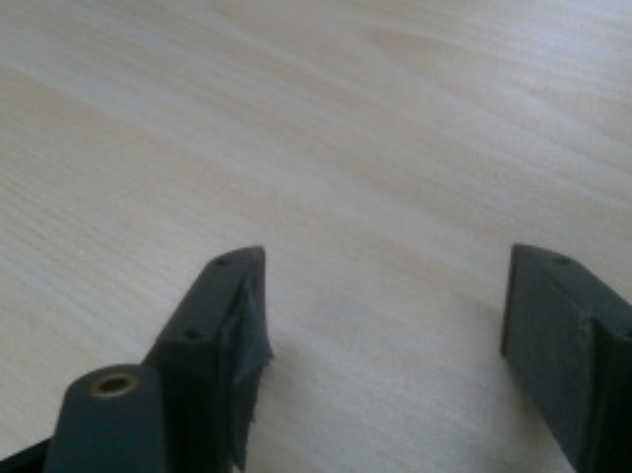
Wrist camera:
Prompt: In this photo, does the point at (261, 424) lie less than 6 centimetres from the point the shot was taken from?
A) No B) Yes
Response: A

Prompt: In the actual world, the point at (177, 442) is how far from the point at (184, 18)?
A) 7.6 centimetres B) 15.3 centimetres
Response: B

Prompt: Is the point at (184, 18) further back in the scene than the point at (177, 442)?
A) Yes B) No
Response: A

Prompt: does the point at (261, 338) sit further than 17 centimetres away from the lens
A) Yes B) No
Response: B

